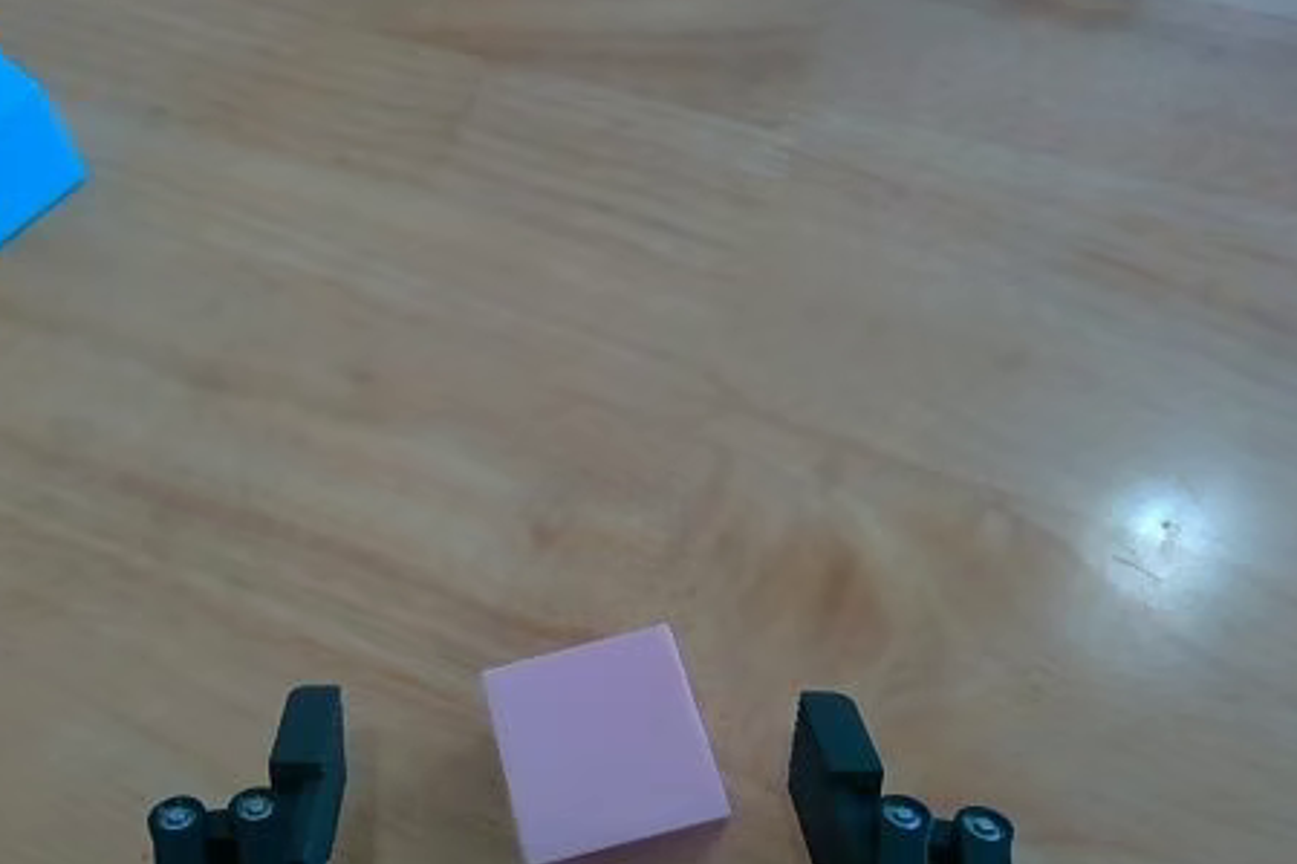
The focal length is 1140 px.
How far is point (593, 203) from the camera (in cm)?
25.8
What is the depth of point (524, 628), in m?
0.21
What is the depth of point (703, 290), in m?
0.24
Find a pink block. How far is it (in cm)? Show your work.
Location: (605, 744)
Opposite edges: (504, 769), (700, 720)
Size in pixels = √((700 − 504)² + (769 − 720)²) = 202 px
Actual size ≈ 2.9 cm
Depth = focal length × actual size ÷ size in pixels = 1140 × 2.9 ÷ 202 = 16.4 cm
